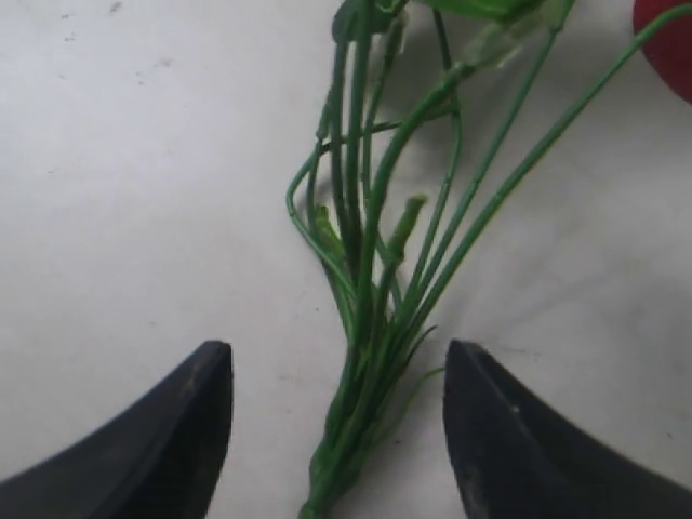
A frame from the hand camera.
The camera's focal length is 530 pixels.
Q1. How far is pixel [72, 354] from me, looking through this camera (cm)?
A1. 18.6 centimetres.

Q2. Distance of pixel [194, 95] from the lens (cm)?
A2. 21.1 centimetres.

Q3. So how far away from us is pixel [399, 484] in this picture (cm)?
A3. 18.4 centimetres.

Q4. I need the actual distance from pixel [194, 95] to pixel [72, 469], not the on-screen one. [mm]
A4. 168 millimetres.

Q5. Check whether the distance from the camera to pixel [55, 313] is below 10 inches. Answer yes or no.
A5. Yes.

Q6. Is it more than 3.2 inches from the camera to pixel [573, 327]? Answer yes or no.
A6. Yes.

